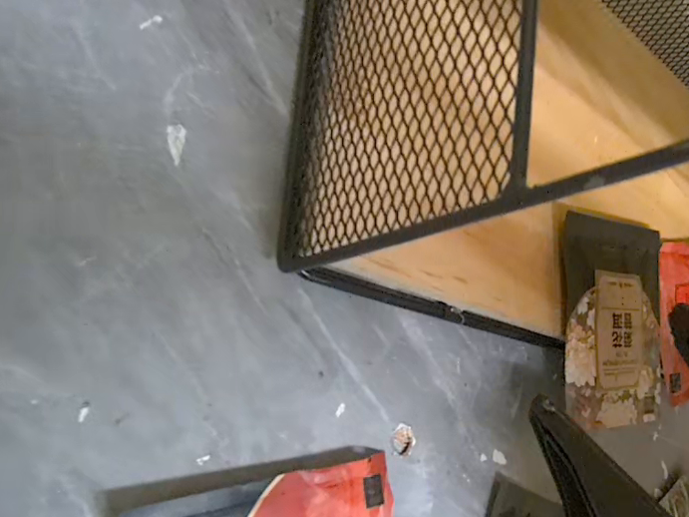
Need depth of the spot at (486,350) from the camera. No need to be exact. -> 26 cm
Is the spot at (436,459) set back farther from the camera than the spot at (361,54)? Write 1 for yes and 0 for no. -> 1
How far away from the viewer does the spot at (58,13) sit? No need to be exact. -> 19 cm
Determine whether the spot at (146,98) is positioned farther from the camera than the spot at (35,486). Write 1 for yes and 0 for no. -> 1
